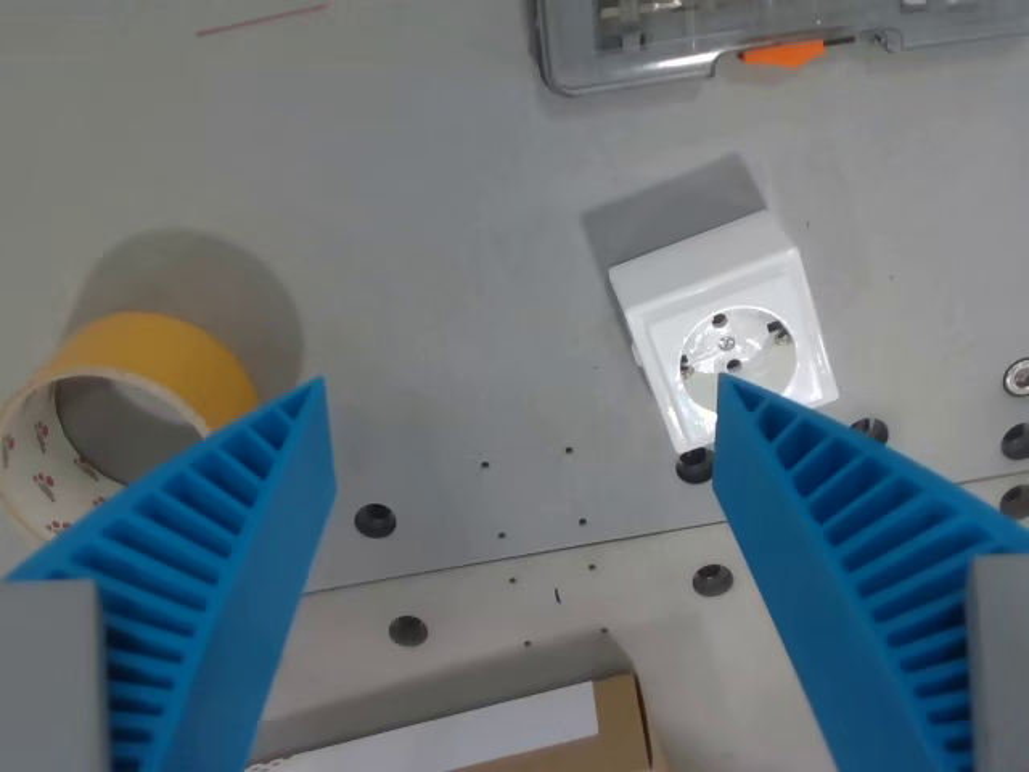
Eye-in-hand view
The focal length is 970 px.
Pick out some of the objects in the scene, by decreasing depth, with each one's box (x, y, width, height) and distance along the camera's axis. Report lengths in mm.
1. cardboard box: [249, 674, 420, 98]; 432 mm
2. yellow tape roll: [0, 312, 259, 227]; 375 mm
3. white power socket: [609, 211, 229, 243]; 327 mm

